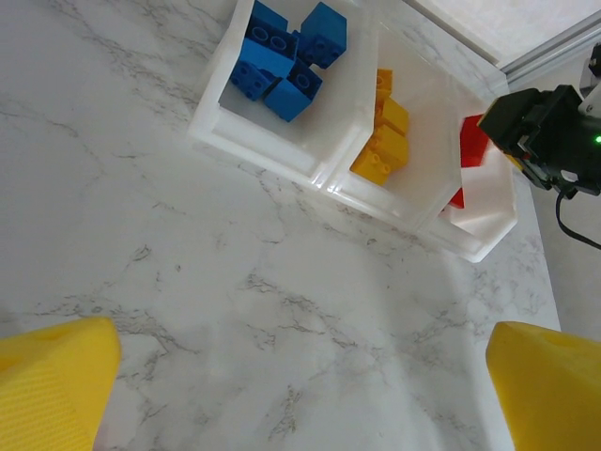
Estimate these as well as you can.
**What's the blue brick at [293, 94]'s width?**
Something like 0.03 m.

